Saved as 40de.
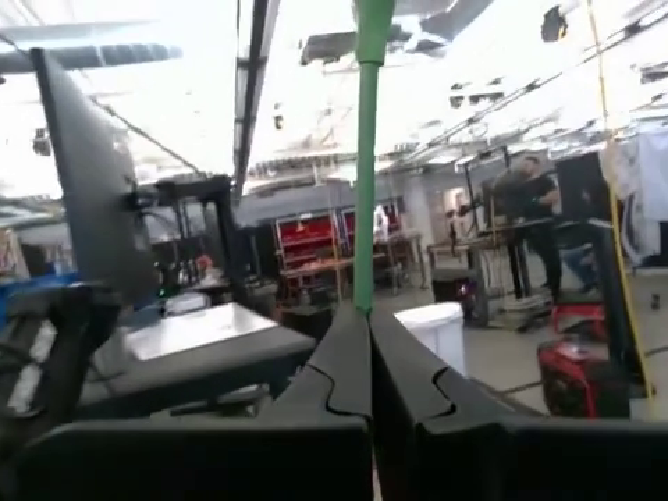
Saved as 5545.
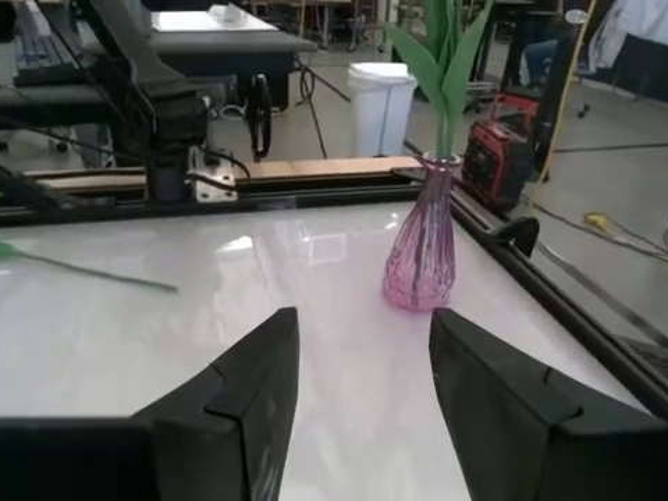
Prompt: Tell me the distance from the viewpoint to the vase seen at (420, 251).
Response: 0.43 m

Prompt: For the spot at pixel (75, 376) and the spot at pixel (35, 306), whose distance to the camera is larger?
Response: the spot at pixel (35, 306)

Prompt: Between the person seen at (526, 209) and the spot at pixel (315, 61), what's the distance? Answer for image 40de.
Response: 2.59 m

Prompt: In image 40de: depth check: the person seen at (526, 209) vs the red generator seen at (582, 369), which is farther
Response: the person

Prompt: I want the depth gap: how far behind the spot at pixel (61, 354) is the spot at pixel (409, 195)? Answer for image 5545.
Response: 0.30 m

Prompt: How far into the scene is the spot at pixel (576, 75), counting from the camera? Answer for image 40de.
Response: 4.85 m

